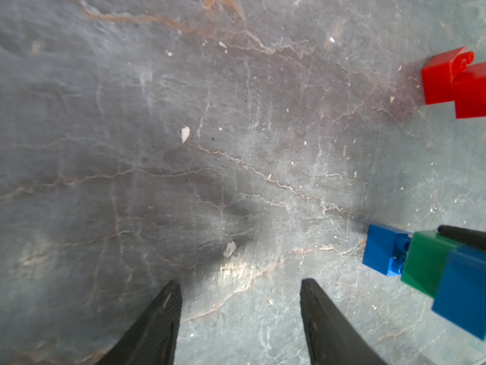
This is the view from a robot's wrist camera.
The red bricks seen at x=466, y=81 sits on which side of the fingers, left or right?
From the hand's current position, the red bricks seen at x=466, y=81 is to the right.
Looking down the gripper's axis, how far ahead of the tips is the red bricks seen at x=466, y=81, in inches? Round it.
To be level with the red bricks seen at x=466, y=81, the gripper must still advance 4 in.
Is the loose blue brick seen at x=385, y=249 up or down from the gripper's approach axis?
For pointing at the loose blue brick seen at x=385, y=249, the required vertical shift in the gripper's own frame is down.
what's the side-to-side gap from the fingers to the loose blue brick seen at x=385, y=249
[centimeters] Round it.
The TCP must translate sideways to align with the loose blue brick seen at x=385, y=249, by 11 cm right.
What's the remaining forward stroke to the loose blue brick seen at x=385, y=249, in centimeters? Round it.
For the fingertips to be even with the loose blue brick seen at x=385, y=249, the arm must advance 5 cm.
